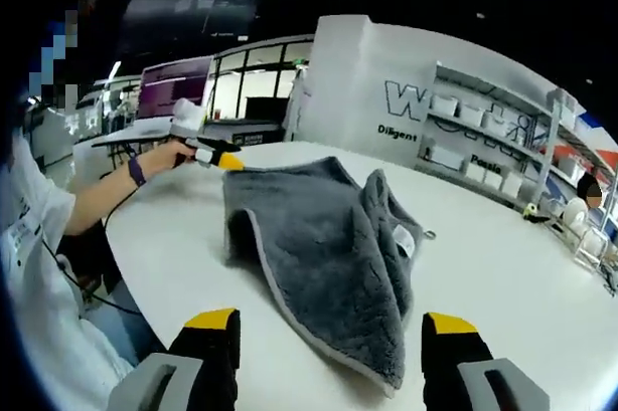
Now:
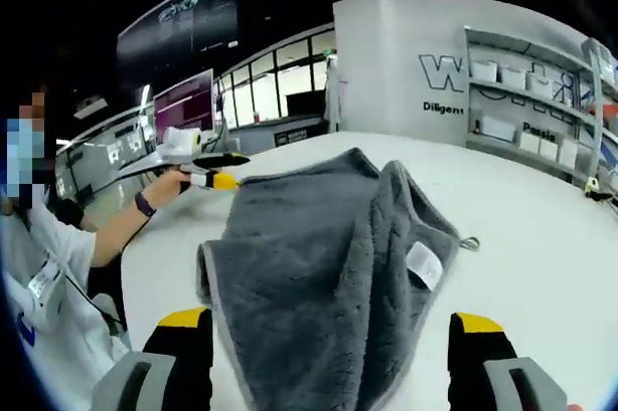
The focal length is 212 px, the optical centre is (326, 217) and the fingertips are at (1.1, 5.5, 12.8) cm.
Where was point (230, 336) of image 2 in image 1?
[277, 285]
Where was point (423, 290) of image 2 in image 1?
[405, 257]
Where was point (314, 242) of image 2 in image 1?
[324, 219]
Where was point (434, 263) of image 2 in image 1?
[410, 240]
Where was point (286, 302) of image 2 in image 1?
[315, 261]
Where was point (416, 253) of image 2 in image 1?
[398, 232]
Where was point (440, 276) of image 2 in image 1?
[413, 252]
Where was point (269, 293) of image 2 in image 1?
[298, 253]
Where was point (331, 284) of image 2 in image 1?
[347, 247]
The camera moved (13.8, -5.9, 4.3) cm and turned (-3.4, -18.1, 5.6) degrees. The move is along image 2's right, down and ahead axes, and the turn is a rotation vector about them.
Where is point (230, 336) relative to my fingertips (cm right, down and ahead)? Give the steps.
Same point in image 1: (277, 285)
Lens distortion: too large to triangulate
Estimated depth ≈ 17.6 cm
Right of the camera ≈ -9.8 cm
Down from the camera ≈ 12.2 cm
From the fingertips = (right, down, depth) - fingertips = (-9.8, 12.2, 17.6) - (1.1, 5.5, 12.8) = (-10.9, 6.7, 4.8) cm
If I closed now, would that point be between the fingertips? no
